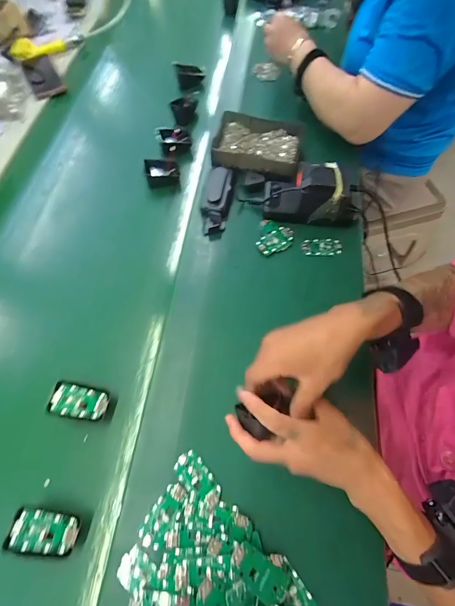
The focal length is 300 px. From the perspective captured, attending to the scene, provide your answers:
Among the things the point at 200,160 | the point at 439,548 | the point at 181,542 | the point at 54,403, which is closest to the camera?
the point at 439,548

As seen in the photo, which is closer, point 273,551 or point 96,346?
point 273,551

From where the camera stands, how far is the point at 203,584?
1.001ft

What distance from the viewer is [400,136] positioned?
637 millimetres

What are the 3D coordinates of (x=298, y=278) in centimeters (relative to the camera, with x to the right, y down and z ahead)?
(11.5, -4.0, 48.9)

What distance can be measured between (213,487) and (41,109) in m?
0.864

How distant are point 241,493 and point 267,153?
56.5 centimetres

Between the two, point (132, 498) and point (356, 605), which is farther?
point (356, 605)

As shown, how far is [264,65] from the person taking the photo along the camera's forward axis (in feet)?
2.359

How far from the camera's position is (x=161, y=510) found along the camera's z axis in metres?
0.343

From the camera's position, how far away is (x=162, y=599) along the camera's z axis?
12.07 inches

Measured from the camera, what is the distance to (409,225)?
0.869m

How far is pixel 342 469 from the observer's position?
306 millimetres

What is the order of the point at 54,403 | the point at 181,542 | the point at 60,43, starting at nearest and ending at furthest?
1. the point at 181,542
2. the point at 54,403
3. the point at 60,43

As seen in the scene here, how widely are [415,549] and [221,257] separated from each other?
42.2cm

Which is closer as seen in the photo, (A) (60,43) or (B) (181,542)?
(B) (181,542)

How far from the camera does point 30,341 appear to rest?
603 mm

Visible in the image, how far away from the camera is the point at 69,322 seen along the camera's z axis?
635 millimetres

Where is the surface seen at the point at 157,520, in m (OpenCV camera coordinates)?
(-0.079, 0.244, 0.340)

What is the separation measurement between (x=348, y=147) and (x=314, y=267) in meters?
0.339

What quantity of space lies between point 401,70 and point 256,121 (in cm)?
25.1

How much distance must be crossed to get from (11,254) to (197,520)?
554mm

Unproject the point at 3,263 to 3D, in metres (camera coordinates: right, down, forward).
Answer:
(-0.419, -0.075, 0.567)
